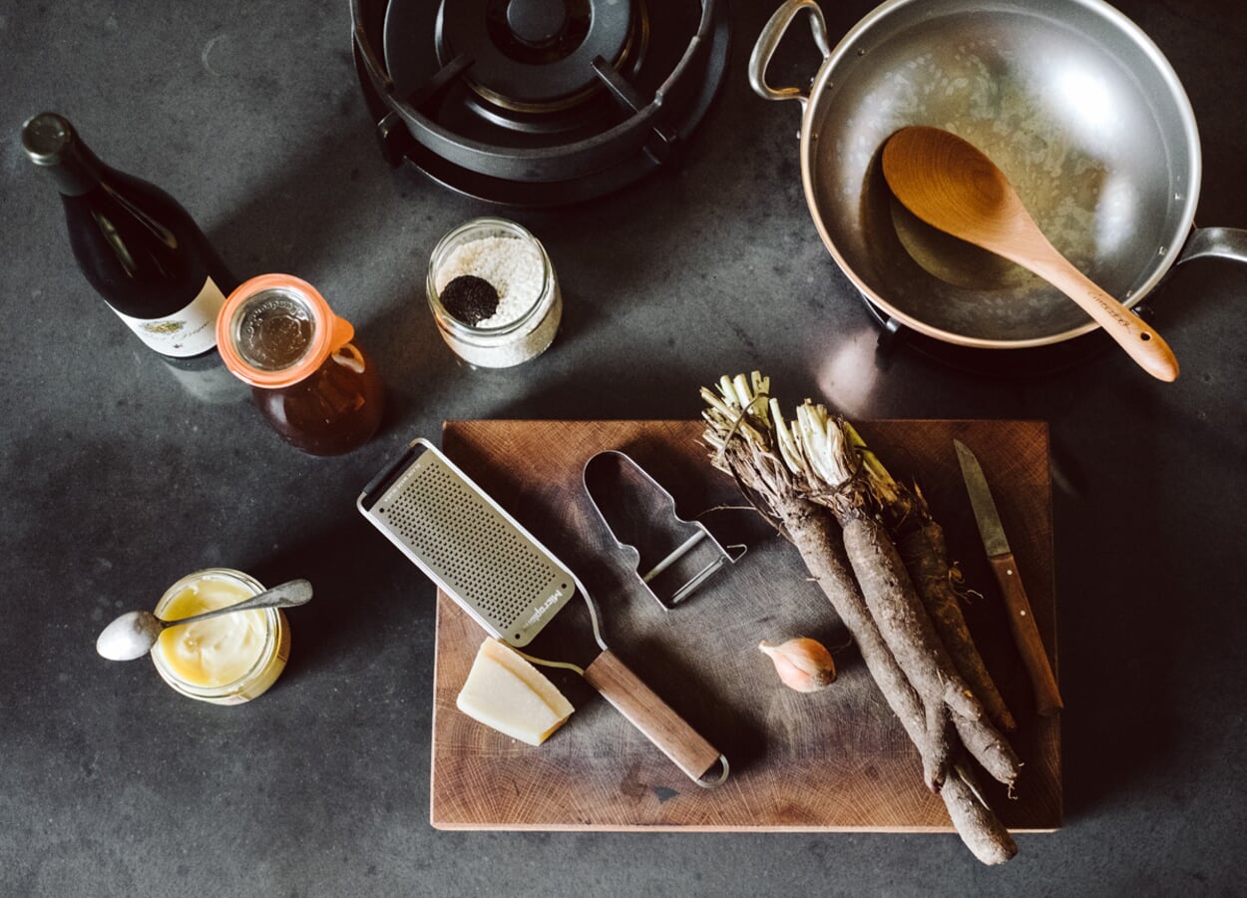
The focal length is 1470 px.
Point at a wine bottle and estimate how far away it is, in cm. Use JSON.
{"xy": [134, 244], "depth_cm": 88.9}
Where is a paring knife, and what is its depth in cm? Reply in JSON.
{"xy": [1011, 583], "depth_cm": 93.1}
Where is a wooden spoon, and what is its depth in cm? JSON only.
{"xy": [1003, 228], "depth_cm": 91.1}
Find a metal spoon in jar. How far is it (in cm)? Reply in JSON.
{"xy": [150, 625], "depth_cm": 91.5}
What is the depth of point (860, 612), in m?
0.916
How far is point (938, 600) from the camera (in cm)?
91.7
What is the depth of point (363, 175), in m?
1.004
